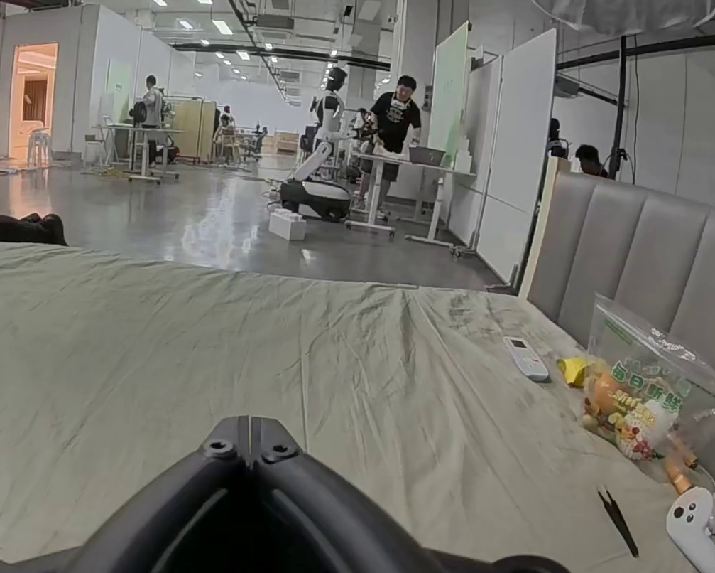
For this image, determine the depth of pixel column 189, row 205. 3.801 metres
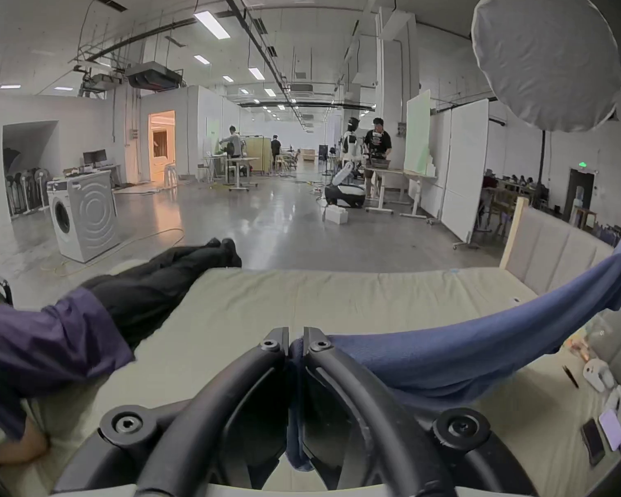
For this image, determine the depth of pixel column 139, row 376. 0.414 metres
